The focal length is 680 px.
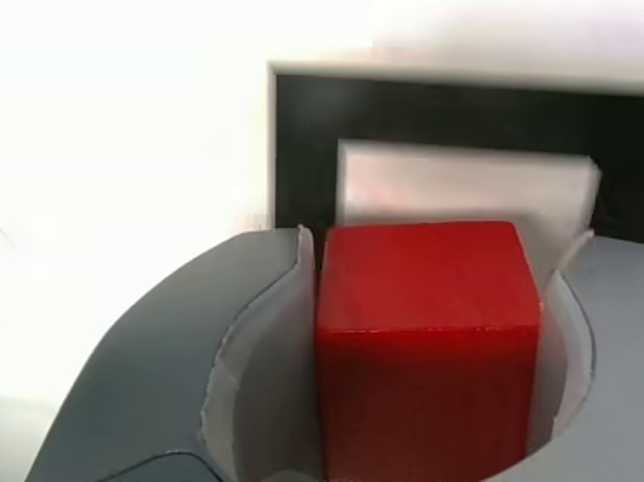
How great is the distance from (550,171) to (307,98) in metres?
0.062

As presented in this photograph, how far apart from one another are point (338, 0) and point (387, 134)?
0.033 meters

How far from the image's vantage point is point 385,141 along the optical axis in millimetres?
169

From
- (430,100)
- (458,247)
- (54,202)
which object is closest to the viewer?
(458,247)

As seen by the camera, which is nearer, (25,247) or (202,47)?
(202,47)

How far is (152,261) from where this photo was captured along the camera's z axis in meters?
0.190

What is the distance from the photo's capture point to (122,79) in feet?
0.560

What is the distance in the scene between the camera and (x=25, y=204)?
7.37 inches

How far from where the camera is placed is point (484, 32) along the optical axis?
0.157 m

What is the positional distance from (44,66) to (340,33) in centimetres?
7.4

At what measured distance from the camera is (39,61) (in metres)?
0.171

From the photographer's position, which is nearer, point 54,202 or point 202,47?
point 202,47

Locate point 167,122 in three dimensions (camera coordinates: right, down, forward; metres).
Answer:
(-0.039, -0.030, 0.174)

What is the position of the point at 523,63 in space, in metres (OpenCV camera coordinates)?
(0.046, -0.040, 0.159)

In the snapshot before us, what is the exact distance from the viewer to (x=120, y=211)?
0.605ft

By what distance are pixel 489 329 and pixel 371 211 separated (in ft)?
0.215

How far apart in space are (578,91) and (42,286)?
6.03 inches

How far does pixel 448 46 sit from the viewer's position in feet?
0.521

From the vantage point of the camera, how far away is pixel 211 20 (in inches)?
6.40

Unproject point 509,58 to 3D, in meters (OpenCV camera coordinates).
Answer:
(0.042, -0.041, 0.158)

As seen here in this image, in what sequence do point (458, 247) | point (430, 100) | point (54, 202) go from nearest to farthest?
point (458, 247)
point (430, 100)
point (54, 202)
